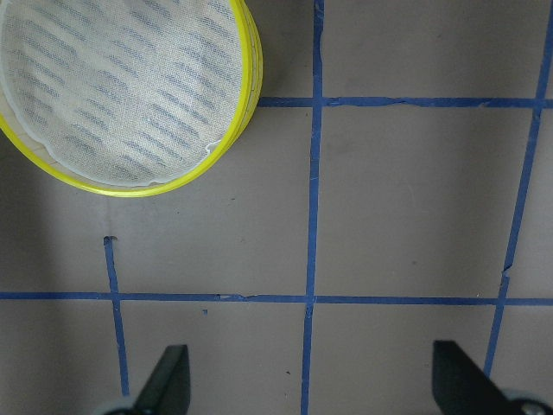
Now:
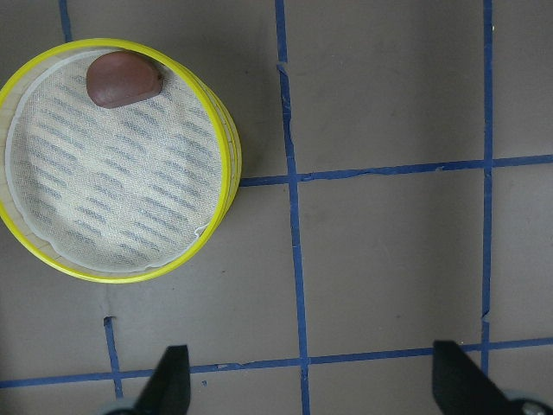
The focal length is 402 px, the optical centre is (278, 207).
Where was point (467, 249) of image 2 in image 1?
[499, 197]
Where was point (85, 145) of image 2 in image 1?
[87, 37]
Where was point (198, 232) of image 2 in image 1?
[209, 148]
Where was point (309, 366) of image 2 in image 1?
[315, 304]
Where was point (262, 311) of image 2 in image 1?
[270, 244]
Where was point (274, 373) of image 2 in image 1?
[277, 308]
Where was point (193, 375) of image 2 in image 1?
[194, 303]
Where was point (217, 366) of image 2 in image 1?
[219, 296]
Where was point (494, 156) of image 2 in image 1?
[547, 96]
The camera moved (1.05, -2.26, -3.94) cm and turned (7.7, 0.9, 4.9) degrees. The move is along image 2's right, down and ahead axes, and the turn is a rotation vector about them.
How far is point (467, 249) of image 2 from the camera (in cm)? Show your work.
In image 1: (499, 197)
Lens distortion: small
Corrected for the turn = (499, 197) rotated by (-7.7, -0.9, -4.9) degrees = (492, 232)
Parallax in x = 492 - 467 = 25 px
Pixels from centre = 492 - 278 = 214 px
Depth = (focal length · move right - pixels from centre · move ahead) / parallax = (402 · 1.05 - 214 · (-3.94)) / 25 = (422.1 - (-843.16)) / 25 = 1265.26 / 25 = 50.6 cm
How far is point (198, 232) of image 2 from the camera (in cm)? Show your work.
In image 1: (209, 148)
Lens distortion: small
Corrected for the turn = (209, 148) rotated by (-7.7, -0.9, -4.9) degrees = (201, 209)
Parallax in y = 209 - 232 = -23 px
Pixels from centre = 209 - 207 = 2 px
Depth = (focal length · move down - pixels from centre · move ahead) / parallax = (402 · (-2.26) - 2 · (-3.94)) / (-23) = (-908.52 - (-7.88)) / (-23) = -900.64 / (-23) = 39.2 cm
